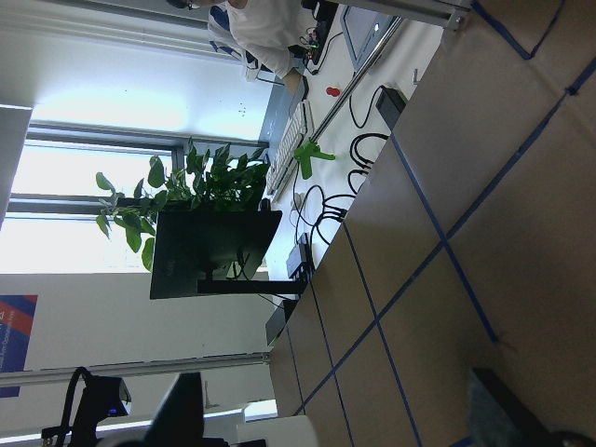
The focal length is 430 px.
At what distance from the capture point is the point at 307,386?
44.13 inches

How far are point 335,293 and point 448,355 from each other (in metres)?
0.385

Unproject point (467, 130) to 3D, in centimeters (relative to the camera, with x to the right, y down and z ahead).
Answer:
(22.4, -12.2, 58.5)

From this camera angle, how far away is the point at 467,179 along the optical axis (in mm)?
585

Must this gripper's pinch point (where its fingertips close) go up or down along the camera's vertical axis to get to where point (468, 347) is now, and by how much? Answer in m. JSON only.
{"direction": "down", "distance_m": 0.110}

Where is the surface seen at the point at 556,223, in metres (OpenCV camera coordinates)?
(0.271, 0.002, 0.459)

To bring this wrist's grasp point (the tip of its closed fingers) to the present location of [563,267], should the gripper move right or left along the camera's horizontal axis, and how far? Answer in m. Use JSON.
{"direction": "right", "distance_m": 0.262}

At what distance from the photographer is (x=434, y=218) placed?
25.58 inches

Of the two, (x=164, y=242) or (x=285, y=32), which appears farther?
(x=285, y=32)

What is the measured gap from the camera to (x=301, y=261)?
1.292 metres

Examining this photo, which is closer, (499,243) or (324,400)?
(499,243)

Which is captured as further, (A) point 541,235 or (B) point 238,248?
(B) point 238,248

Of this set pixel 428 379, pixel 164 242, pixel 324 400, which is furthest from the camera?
pixel 164 242

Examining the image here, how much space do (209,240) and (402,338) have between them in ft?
2.027

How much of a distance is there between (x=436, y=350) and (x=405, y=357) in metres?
0.085

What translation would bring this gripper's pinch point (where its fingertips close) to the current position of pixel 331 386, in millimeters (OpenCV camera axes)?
(53, 319, 830)

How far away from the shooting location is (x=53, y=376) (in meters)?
1.283

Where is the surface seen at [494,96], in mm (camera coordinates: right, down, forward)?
(241, -157, 542)

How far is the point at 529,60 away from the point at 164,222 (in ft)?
2.776

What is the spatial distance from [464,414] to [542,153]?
1.173ft

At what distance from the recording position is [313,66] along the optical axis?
1300mm

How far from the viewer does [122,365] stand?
133.9cm

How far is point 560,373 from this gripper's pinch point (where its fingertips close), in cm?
40.3

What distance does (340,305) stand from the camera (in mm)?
947

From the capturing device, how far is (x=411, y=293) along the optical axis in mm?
700

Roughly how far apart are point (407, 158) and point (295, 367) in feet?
2.431

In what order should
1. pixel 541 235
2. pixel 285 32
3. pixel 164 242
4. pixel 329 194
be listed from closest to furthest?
pixel 541 235
pixel 164 242
pixel 329 194
pixel 285 32
